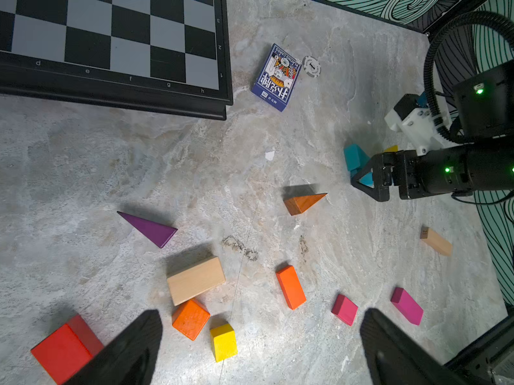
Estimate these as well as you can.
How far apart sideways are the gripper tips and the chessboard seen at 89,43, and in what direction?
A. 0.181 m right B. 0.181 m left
B
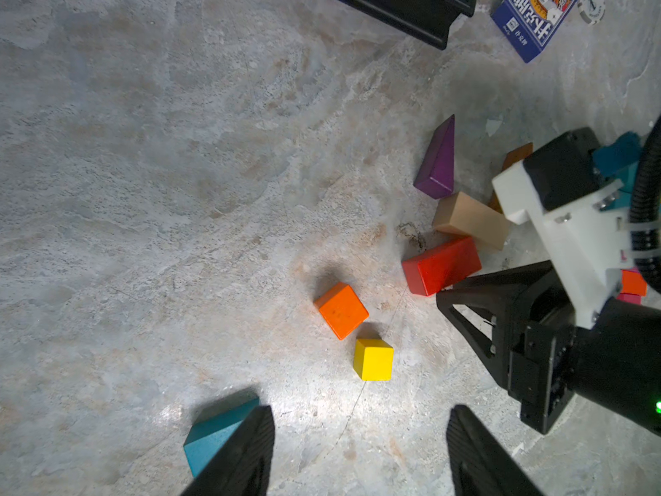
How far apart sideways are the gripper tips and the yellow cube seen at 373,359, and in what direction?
0.012 m right.
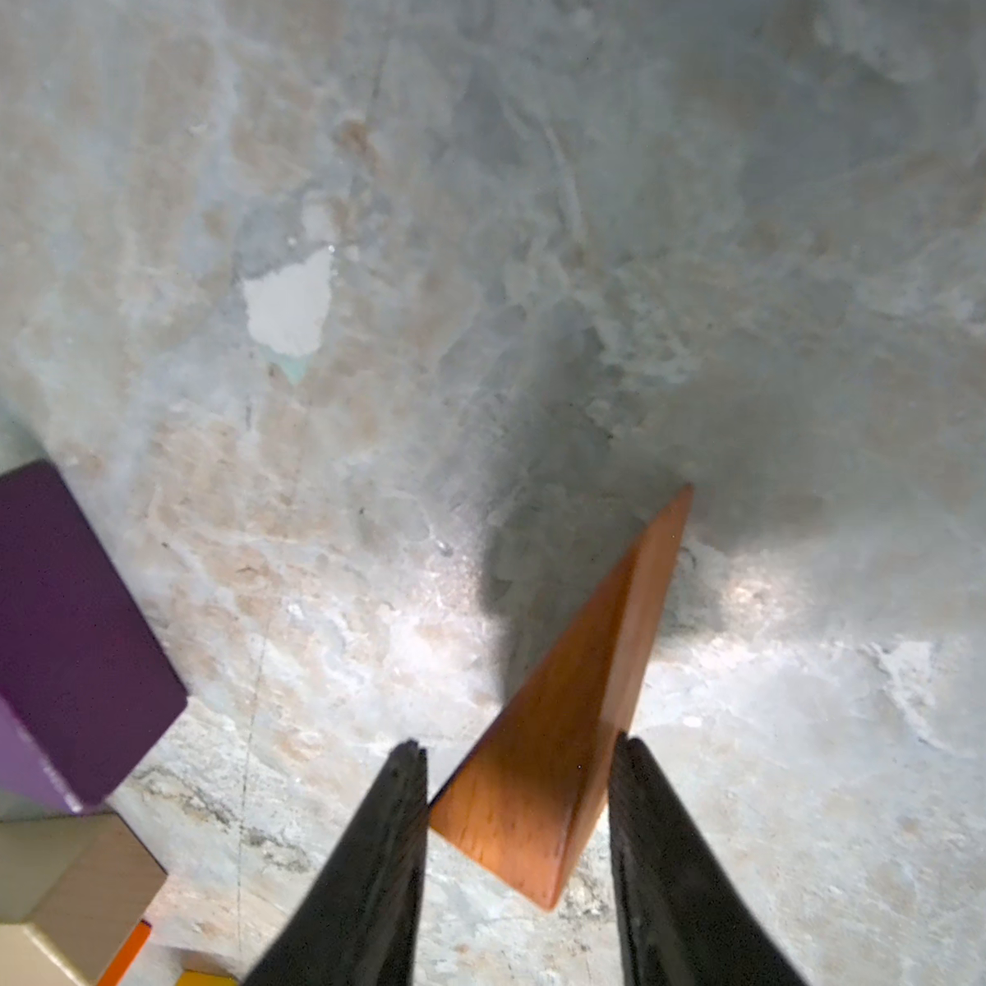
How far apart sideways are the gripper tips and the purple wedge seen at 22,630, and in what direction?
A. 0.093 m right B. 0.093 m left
B
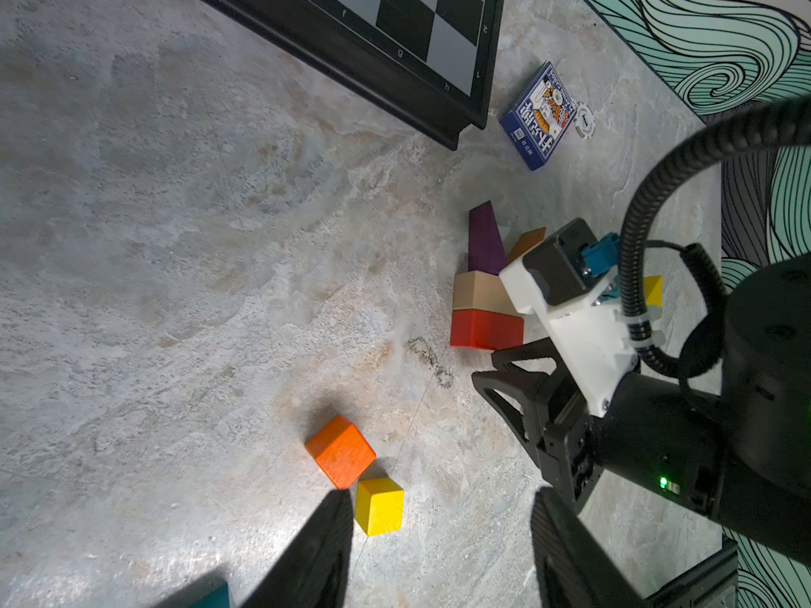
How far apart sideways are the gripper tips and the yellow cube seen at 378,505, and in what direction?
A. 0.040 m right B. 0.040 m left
B
